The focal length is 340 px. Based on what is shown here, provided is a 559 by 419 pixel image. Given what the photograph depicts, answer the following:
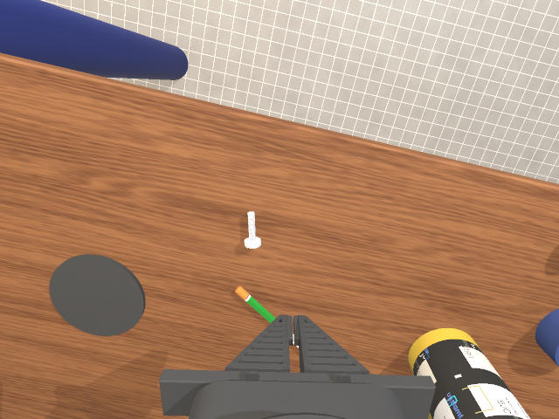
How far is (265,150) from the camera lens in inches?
10.57

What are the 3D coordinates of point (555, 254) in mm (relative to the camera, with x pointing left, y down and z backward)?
(-240, 39, -293)

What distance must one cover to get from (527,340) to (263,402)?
13.08 inches

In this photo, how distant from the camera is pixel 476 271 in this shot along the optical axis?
0.301 m

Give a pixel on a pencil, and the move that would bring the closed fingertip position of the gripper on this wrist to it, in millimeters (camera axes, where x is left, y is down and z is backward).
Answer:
[256,305], offset (28, 33, -138)

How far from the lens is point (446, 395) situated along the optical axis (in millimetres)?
268

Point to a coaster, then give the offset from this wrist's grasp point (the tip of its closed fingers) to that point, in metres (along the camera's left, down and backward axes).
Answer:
[97, 295], offset (0.178, 0.025, -0.143)

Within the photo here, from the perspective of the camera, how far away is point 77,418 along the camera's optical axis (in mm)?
381

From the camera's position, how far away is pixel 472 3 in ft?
2.843

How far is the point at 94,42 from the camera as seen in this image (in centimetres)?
48.9

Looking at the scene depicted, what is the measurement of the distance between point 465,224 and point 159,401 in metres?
0.359

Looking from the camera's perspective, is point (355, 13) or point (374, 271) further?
point (355, 13)

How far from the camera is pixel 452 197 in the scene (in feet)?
0.911

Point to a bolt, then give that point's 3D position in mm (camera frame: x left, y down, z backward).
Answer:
(251, 237), at (23, 24, -285)

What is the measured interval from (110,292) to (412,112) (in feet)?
3.008

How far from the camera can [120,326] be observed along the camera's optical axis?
32.8cm

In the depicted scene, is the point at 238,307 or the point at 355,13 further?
the point at 355,13

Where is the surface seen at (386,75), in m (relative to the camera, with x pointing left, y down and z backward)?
(-0.297, -0.372, -0.932)

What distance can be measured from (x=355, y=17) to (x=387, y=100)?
23.4cm

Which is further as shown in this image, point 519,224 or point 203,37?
point 203,37
